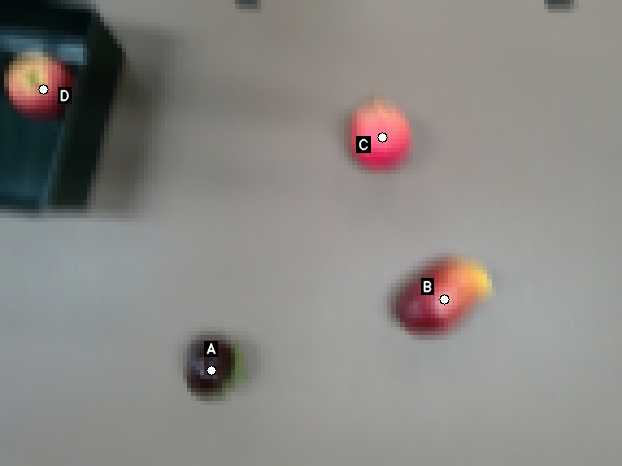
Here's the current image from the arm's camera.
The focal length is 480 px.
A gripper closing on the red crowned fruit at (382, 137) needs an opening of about 8 centimeters.
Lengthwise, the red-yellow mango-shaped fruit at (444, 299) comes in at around 11 centimeters.
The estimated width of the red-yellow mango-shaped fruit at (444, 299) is 7 centimeters.
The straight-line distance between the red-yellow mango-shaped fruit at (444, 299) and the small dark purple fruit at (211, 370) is 28 centimeters.
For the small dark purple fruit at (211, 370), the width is 6 centimeters.
